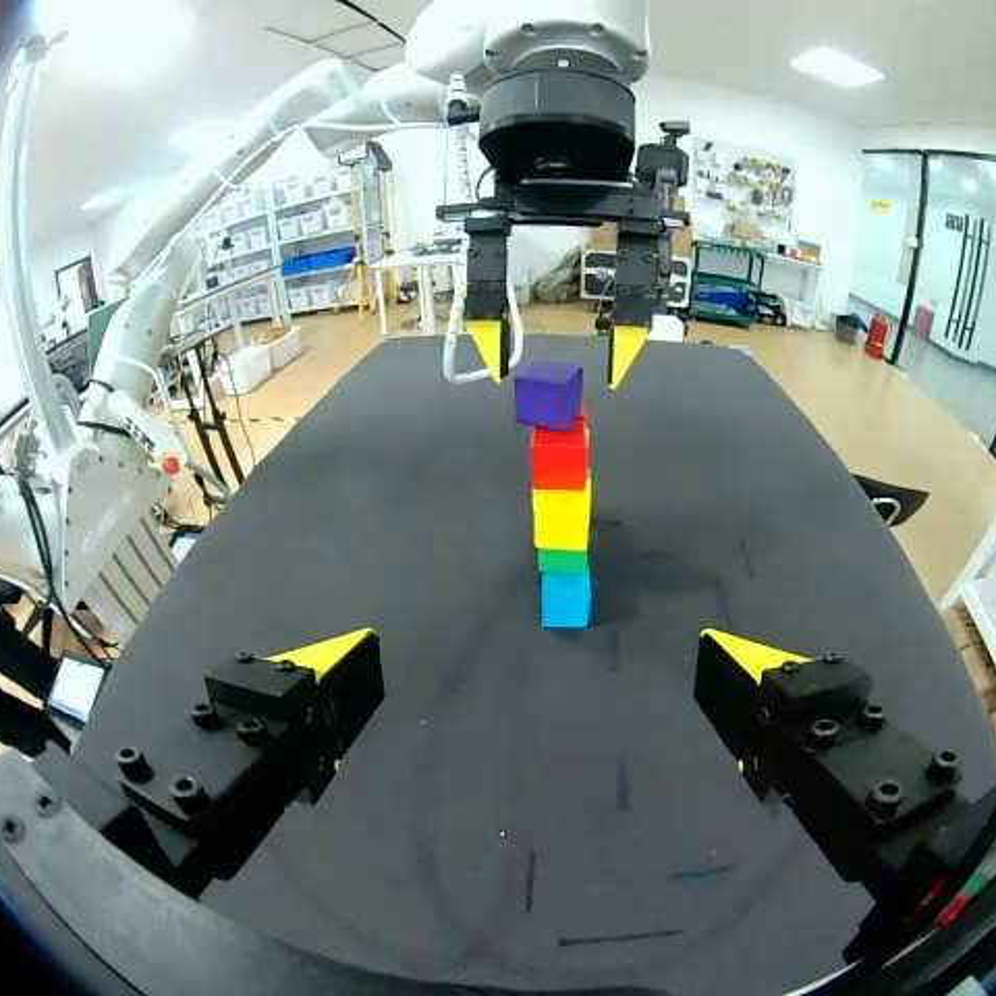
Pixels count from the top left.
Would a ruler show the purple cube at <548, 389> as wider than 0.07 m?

No.

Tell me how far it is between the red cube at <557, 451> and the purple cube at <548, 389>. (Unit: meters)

0.033 m.

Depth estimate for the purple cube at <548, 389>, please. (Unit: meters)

0.225 m.

